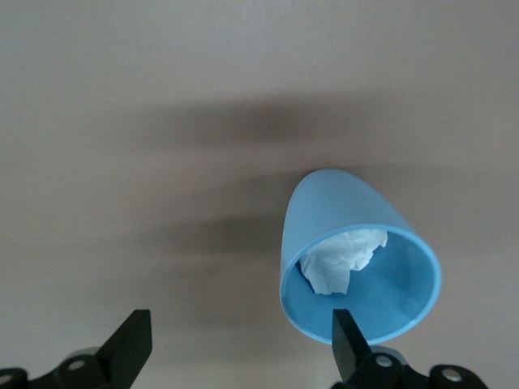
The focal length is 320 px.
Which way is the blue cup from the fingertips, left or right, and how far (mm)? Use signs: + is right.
91

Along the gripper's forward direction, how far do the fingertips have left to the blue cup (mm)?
30

